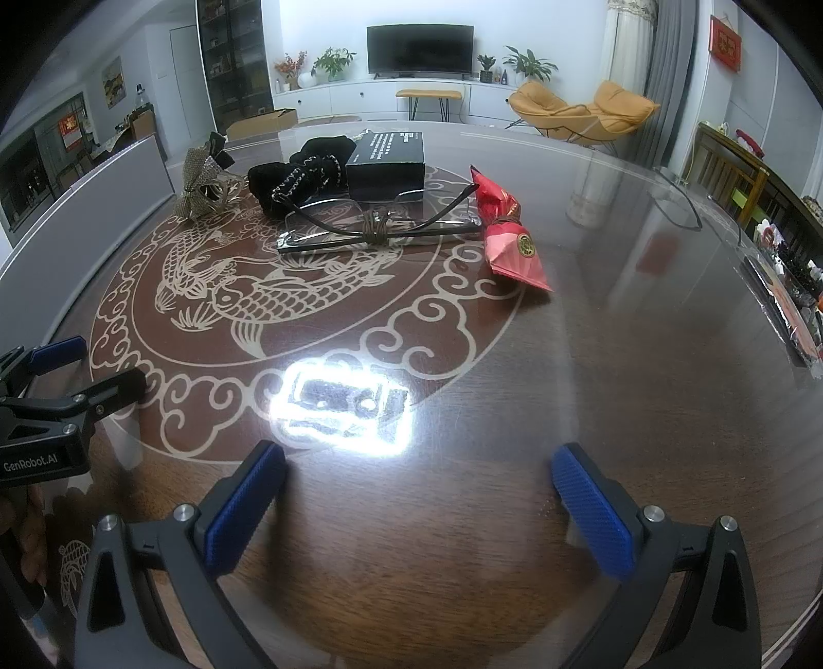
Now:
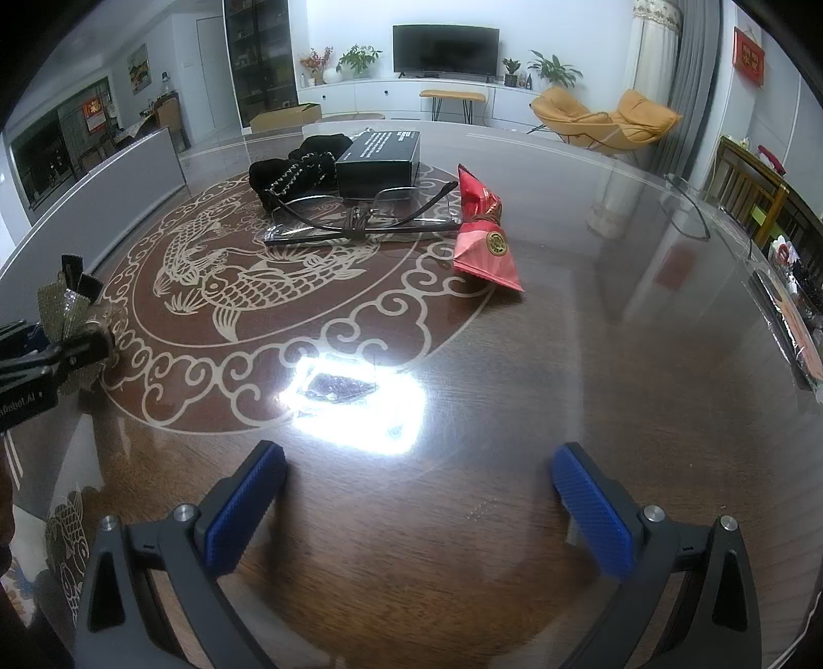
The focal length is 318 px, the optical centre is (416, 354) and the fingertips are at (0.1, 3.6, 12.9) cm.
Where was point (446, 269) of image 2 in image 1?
[474, 272]
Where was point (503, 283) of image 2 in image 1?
[534, 284]
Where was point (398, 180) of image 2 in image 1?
[410, 182]
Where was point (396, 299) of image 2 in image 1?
[432, 304]
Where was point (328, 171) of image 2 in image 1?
[332, 175]
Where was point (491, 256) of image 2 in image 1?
[522, 257]
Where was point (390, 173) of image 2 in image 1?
[400, 175]
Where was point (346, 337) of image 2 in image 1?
[389, 347]
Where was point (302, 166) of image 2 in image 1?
[304, 170]
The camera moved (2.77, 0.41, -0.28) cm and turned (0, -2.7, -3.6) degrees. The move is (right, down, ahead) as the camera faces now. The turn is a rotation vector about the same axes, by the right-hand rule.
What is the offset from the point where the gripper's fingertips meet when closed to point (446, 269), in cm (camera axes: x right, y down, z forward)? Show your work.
Same point in image 1: (474, 272)
Lens distortion: small
Corrected for the turn = (474, 272) rotated by (0, 2.7, 3.6) degrees = (495, 275)
Parallax in x = 495 - 446 = 49 px
Pixels from centre = 495 - 416 = 79 px
Depth = (focal length × move right - pixels from centre × move ahead) / parallax = (318 × 2.77 - 79 × (-0.28)) / 49 = (880.86 - (-22.12)) / 49 = 902.98 / 49 = 18.4 cm
Right of the camera = (x - centre x) × depth / focal length = (446 - 416) × 18.4 / 318 = 1.7 cm
Down from the camera = (y - centre y) × depth / focal length = (269 - 354) × 18.4 / 318 = -4.9 cm
From the fingertips = (right, down, depth) - fingertips = (1.7, -4.9, 18.4) - (0.1, 3.6, 12.9) = (1.6, -8.5, 5.5) cm
Is that point where the fingertips would close? no
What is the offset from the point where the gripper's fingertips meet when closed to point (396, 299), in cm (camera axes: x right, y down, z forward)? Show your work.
Same point in image 1: (432, 304)
Lens distortion: small
Corrected for the turn = (432, 304) rotated by (0, 2.7, 3.6) degrees = (450, 305)
Parallax in x = 450 - 396 = 54 px
Pixels from centre = 450 - 416 = 34 px
Depth = (focal length × move right - pixels from centre × move ahead) / parallax = (318 × 2.77 - 34 × (-0.28)) / 54 = (880.86 - (-9.52)) / 54 = 890.38 / 54 = 16.5 cm
Right of the camera = (x - centre x) × depth / focal length = (396 - 416) × 16.5 / 318 = -1.0 cm
Down from the camera = (y - centre y) × depth / focal length = (299 - 354) × 16.5 / 318 = -2.9 cm
From the fingertips = (right, down, depth) - fingertips = (-1.0, -2.9, 16.5) - (0.1, 3.6, 12.9) = (-1.1, -6.5, 3.6) cm
Is that point where the fingertips would close? no
